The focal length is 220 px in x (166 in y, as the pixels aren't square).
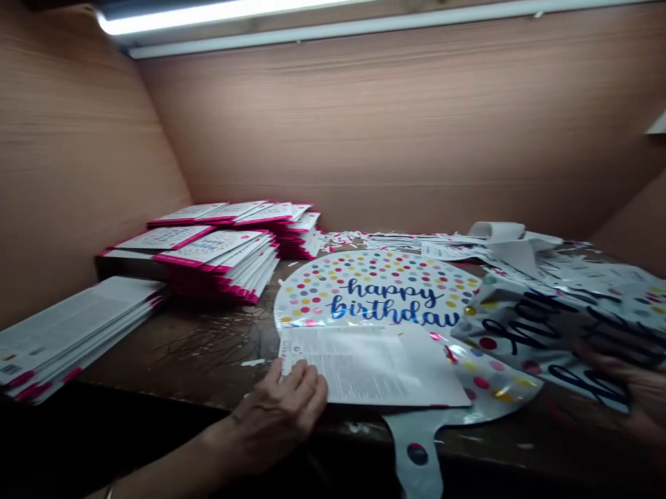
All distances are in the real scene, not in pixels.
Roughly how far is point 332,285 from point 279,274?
13.0cm

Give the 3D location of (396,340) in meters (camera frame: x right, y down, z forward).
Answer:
(0.094, 0.186, 0.351)

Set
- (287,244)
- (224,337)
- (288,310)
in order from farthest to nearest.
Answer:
(287,244) → (288,310) → (224,337)

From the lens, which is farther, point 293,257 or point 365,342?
point 293,257

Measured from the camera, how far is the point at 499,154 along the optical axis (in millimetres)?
563

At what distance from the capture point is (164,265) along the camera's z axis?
37.1 centimetres

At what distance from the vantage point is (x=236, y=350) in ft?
1.05

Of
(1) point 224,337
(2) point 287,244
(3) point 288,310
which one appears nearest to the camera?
(1) point 224,337

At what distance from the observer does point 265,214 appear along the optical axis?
1.735 ft

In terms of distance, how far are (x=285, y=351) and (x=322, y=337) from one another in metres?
0.06

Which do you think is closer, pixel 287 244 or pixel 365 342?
pixel 365 342

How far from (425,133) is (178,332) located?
0.72 metres

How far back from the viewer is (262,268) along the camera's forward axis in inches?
17.88

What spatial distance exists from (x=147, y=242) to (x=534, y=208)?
0.99 meters

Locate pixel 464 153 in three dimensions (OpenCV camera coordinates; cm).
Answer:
(30.5, -30.1, 55.0)

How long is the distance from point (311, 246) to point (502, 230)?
1.611 feet

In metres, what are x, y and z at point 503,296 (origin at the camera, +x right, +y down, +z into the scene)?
(0.202, 0.076, 0.289)

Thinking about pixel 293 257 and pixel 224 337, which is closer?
pixel 224 337

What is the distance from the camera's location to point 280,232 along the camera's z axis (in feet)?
1.66

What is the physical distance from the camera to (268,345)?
1.084ft

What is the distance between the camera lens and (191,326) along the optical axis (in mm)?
356

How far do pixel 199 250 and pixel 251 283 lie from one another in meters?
0.13

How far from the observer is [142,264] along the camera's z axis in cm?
39.5
